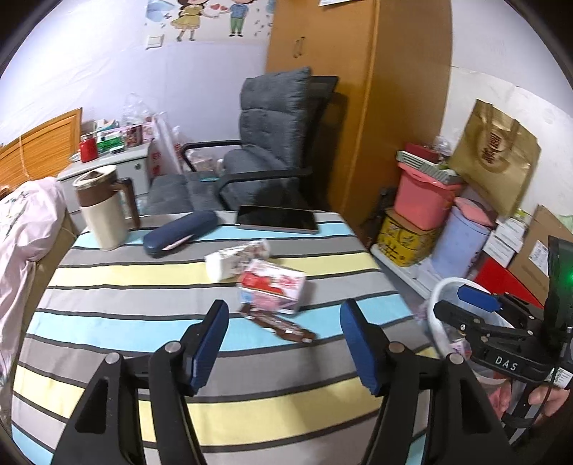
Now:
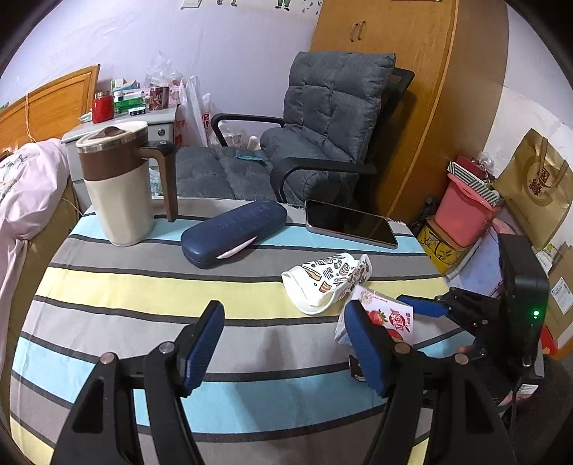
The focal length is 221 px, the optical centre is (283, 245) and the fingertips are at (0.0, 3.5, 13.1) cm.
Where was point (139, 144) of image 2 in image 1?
[111, 182]
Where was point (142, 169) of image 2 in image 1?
[115, 198]
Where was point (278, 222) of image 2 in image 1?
[209, 224]
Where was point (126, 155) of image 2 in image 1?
[104, 189]
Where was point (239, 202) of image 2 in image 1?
[185, 214]
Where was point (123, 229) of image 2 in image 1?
[107, 238]
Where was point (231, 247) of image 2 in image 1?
[172, 242]
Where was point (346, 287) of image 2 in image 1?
[240, 261]
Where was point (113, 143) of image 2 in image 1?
[95, 182]
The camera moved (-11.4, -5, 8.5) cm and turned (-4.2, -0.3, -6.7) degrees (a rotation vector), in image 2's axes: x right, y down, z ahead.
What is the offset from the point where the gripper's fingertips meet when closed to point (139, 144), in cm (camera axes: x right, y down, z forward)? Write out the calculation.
In image 1: (111, 182)
Lens distortion: too large to triangulate
Estimated depth ≈ 16.8 cm
Right of the camera ≈ -14.3 cm
Down from the camera ≈ -10.1 cm
From the fingertips = (right, down, depth) - fingertips = (-14.3, -10.1, 16.8) - (0.0, 3.5, 13.1) = (-14.3, -13.6, 3.7) cm
Between the fingers? no
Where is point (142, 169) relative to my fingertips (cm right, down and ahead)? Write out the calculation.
In image 1: (115, 198)
Lens distortion: too large to triangulate
Estimated depth ≈ 18.3 cm
Right of the camera ≈ -14.5 cm
Down from the camera ≈ -7.8 cm
From the fingertips = (right, down, depth) - fingertips = (-14.5, -7.8, 18.3) - (0.0, 3.5, 13.1) = (-14.5, -11.3, 5.2) cm
Between the fingers? no
